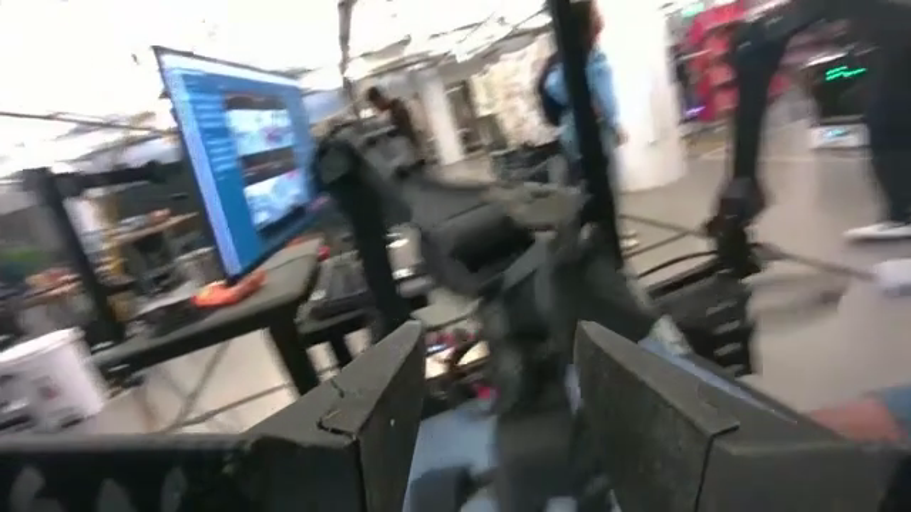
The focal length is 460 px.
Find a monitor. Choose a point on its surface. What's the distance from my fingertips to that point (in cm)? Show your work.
Where the fingertips would meet: pixel (502, 341), depth ≈ 11.0 cm
Monitor: pixel (235, 148), depth ≈ 94.4 cm
Forward = object depth - fingertip depth = 94.4 - 11.0 = 83.4 cm
Right of the fingertips ≈ -47.1 cm
Down from the fingertips ≈ -24.9 cm
Total distance = √(forward² + right² + down²) = √(83.4² + (-47.1)² + (-24.9)²) = 99.0 cm
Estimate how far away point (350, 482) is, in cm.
5.6
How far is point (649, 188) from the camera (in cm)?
431.1
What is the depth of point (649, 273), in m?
0.856
